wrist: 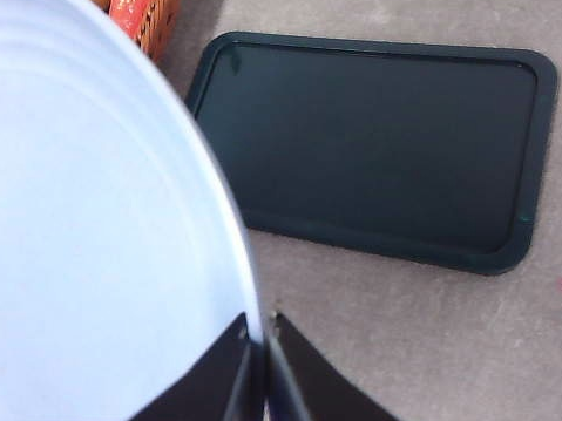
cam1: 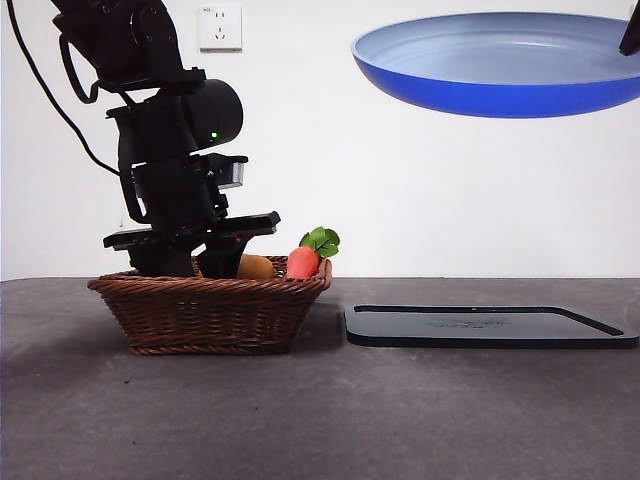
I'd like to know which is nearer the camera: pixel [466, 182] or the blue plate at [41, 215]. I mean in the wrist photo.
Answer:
Going with the blue plate at [41, 215].
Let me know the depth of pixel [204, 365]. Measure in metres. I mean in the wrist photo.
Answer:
Around 0.099 m.
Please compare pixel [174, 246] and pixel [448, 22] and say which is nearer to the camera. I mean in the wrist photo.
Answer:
Going with pixel [174, 246].
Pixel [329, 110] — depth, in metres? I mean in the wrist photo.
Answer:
The depth is 0.407 m.
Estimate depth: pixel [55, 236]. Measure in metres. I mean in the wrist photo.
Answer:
The depth is 0.172 m.
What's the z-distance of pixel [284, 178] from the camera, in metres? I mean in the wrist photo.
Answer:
That's 0.395 m.
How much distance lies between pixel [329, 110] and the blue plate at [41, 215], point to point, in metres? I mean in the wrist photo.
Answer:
0.273 m
